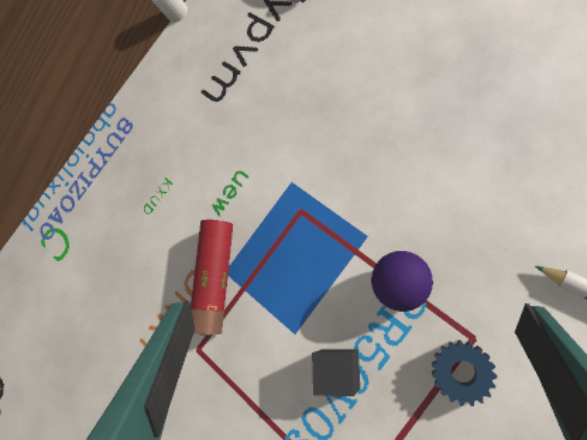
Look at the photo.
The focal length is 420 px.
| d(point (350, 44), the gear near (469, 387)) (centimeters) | 22.3 |
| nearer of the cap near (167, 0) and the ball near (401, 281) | ball |
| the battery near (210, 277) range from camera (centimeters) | 25.7 |
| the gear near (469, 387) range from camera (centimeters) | 20.5 |
